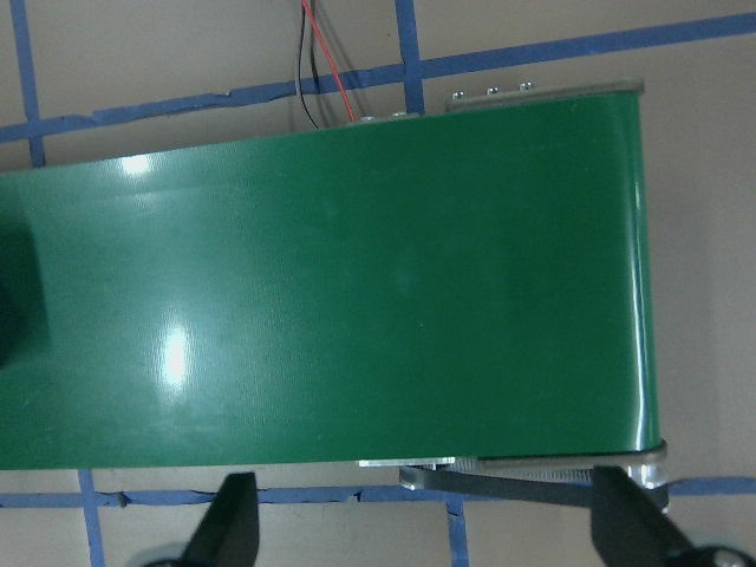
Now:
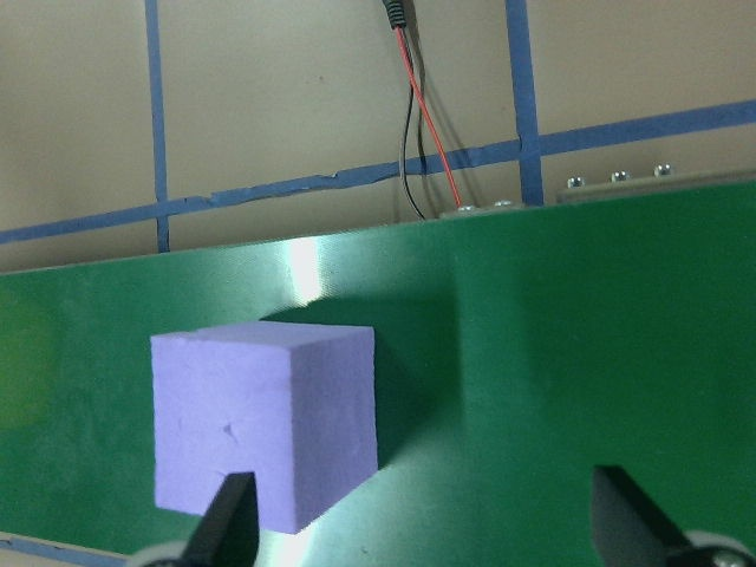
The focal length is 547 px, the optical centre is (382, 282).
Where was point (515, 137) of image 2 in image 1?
[400, 61]
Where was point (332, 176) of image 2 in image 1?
[226, 94]
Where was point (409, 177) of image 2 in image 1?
[305, 96]
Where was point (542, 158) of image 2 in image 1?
[424, 81]
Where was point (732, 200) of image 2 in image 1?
[576, 107]
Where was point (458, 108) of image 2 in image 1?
[348, 32]
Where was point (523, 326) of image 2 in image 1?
[419, 216]
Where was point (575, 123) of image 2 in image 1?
[451, 50]
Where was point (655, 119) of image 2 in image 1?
[514, 49]
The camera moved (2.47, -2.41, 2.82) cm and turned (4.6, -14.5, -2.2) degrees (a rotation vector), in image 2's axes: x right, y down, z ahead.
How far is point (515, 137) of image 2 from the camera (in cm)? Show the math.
Match in image 1: (400, 61)
Lens distortion: small
Corrected for the turn = (400, 61) rotated by (-4.6, 14.5, 2.2) degrees = (548, 106)
Disparity in x = 548 − 515 = 33 px
Pixels from centre = 548 − 382 = 166 px
Depth = (focal length × move right − pixels from centre × move ahead) / disparity = (547 × 2.47 − 166 × 2.82) / 33 = (1351.09 − 468.12) / 33 = 882.97 / 33 = 26.8 cm
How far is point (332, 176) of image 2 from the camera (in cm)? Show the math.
Match in image 1: (226, 94)
Lens distortion: small
Corrected for the turn = (226, 94) rotated by (-4.6, 14.5, 2.2) degrees = (376, 145)
Disparity in x = 376 − 332 = 44 px
Pixels from centre = 376 − 382 = -6 px
Depth = (focal length × move right − pixels from centre × move ahead) / disparity = (547 × 2.47 − (-6) × 2.82) / 44 = (1351.09 − (-16.92)) / 44 = 1368.01 / 44 = 31.1 cm
